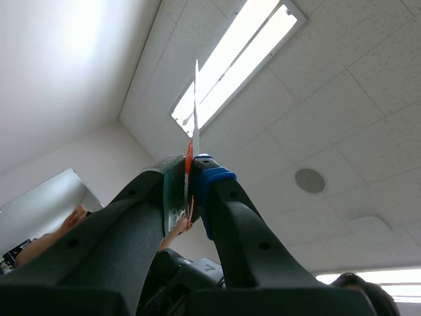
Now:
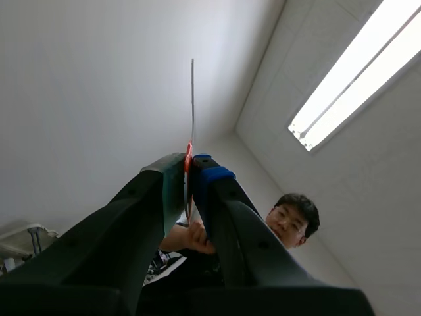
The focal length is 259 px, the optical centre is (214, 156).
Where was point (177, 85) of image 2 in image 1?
[43, 60]
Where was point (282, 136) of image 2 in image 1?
[166, 123]
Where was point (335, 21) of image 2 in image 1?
[209, 15]
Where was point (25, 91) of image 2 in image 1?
out of view
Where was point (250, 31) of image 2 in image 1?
[130, 13]
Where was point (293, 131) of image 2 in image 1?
[176, 119]
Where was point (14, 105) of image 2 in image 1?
out of view
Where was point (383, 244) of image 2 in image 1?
hidden
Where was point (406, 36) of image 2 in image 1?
[262, 37]
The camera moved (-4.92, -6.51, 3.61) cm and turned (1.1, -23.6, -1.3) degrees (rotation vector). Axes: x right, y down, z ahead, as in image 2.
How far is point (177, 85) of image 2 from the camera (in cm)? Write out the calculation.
Match in image 1: (43, 60)
Lens distortion: small
Corrected for the turn = (43, 60) rotated by (-1.1, 23.6, 1.3) degrees = (171, 78)
Disparity in y = 78 - 85 = -7 px, too small to triangulate
Depth by eye ≈ 153.4 cm
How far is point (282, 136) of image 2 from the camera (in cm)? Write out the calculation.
Match in image 1: (166, 123)
Lens distortion: small
Corrected for the turn = (166, 123) rotated by (-1.1, 23.6, 1.3) degrees = (275, 128)
Disparity in y = 128 - 136 = -8 px, too small to triangulate
Depth by eye ≈ 204.8 cm
